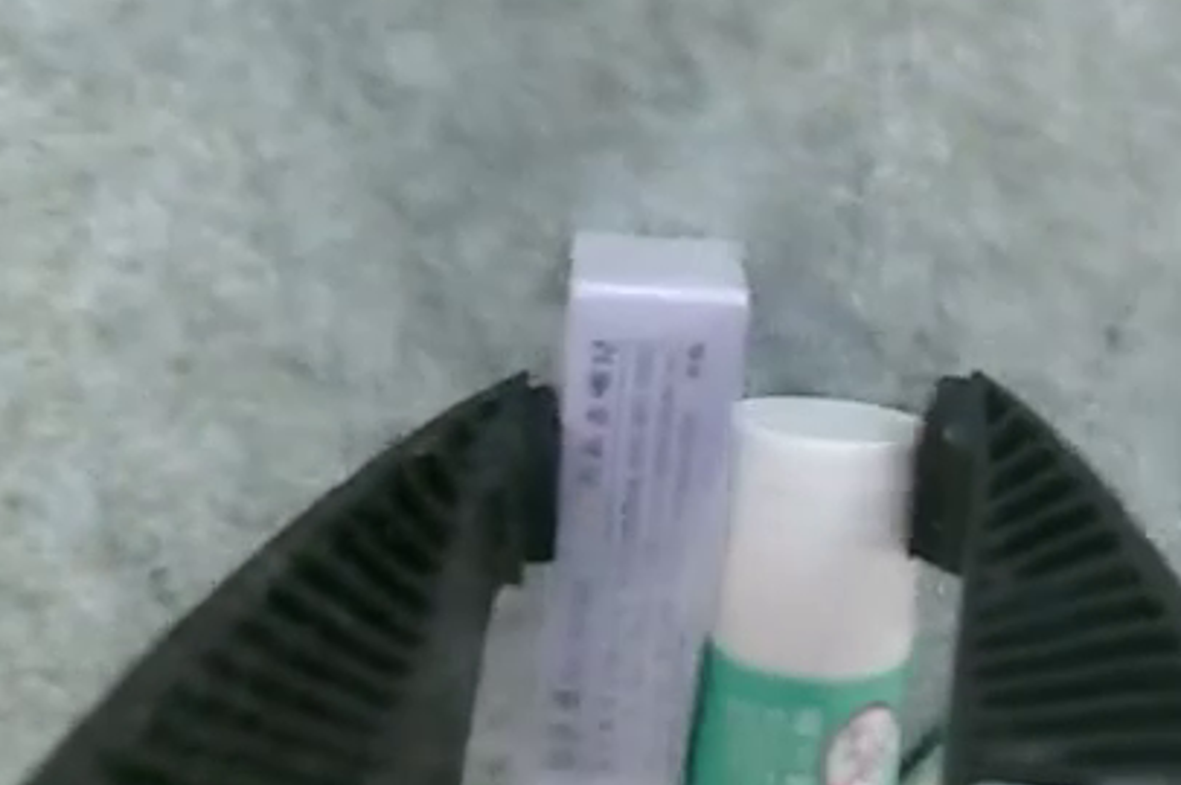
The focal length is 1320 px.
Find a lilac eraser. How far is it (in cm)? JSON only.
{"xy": [638, 521], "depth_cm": 11.9}
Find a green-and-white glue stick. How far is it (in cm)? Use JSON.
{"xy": [804, 667], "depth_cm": 12.0}
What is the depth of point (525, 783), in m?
0.127
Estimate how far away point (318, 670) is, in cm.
9.3
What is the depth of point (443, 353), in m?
0.127
